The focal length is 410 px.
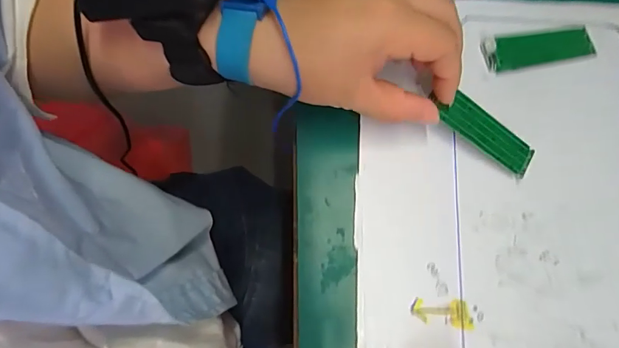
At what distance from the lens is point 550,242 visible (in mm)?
237

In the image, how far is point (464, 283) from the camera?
9.14 inches

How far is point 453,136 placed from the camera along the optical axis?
9.65 inches

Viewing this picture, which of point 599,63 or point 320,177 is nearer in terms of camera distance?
point 599,63

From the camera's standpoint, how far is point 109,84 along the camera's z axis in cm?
27.9

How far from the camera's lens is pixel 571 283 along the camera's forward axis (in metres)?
0.230

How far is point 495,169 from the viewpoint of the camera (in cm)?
24.7

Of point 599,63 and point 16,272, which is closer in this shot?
point 16,272

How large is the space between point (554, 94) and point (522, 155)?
0.179 feet

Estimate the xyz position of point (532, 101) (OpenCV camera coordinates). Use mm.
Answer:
(146, -48, 267)

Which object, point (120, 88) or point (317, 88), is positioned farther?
point (120, 88)

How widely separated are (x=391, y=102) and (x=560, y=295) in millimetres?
144

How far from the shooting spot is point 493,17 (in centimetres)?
28.5

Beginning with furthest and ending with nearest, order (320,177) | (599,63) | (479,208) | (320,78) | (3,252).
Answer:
(320,177) > (599,63) > (479,208) > (320,78) > (3,252)

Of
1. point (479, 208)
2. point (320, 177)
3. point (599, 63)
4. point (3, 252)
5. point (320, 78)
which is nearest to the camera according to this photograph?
point (3, 252)

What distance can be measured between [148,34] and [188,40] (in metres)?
0.021

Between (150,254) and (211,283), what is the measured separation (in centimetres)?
5.4

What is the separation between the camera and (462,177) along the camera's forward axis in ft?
0.800

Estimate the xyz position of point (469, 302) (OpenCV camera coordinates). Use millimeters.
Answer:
(89, 71, 229)

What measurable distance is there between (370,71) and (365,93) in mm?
14

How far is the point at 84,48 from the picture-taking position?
0.245 meters

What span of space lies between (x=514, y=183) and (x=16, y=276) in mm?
248

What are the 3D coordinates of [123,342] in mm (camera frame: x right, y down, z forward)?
(-97, 88, 218)
